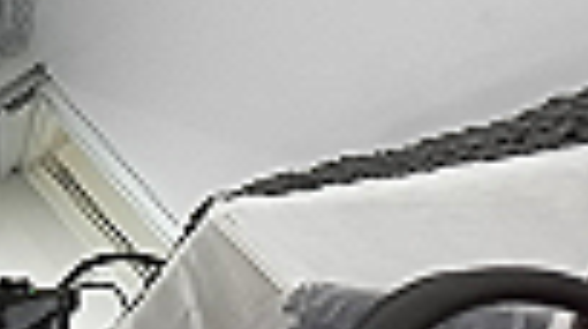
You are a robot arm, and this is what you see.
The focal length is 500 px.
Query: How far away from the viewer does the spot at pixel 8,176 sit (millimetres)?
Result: 2591 mm.
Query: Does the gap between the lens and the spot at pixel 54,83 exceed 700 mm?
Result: Yes.
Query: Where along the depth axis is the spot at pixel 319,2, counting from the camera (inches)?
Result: 27.1 in.
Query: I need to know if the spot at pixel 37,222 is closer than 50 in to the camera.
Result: No.
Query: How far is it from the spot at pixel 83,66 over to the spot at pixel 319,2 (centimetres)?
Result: 84.4 cm.
